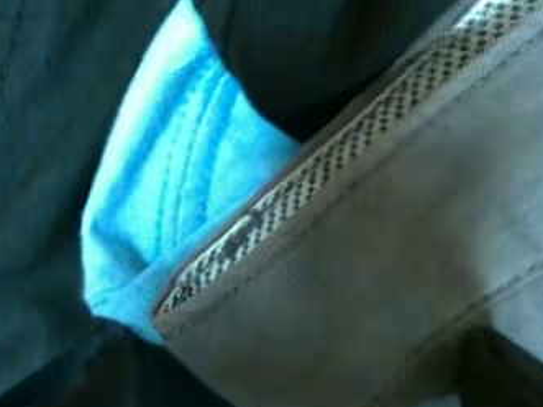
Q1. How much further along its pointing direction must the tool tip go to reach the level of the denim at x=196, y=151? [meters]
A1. approx. 0.014 m

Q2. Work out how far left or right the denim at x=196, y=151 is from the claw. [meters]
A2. left: 0.017 m

